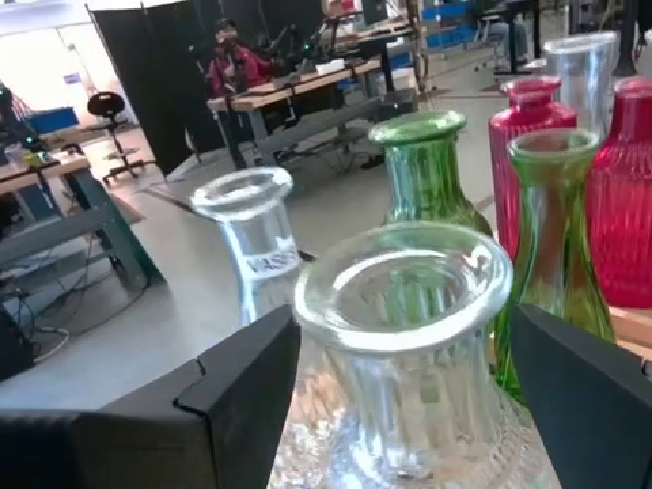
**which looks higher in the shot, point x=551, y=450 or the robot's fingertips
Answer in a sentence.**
In the shot, the robot's fingertips appear higher than point x=551, y=450.

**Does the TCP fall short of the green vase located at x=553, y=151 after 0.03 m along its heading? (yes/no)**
yes

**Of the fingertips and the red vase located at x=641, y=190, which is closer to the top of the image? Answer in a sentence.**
The red vase located at x=641, y=190 is closer to the top edge than the fingertips.

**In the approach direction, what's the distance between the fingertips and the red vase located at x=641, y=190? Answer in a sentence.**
Looking down the gripper's axis, the fingertips are behind the red vase located at x=641, y=190 by 0.136 m.

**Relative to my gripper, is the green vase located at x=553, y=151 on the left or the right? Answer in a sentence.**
With respect to the fingers, the green vase located at x=553, y=151 is located on the right.

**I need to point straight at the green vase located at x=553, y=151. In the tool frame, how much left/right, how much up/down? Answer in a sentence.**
To center the green vase located at x=553, y=151 on the tool axis, the gripper moves 0.062 m to the right and 0.032 m up.

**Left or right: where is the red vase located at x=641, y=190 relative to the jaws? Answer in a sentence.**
To center on the red vase located at x=641, y=190, the arm must translate right.

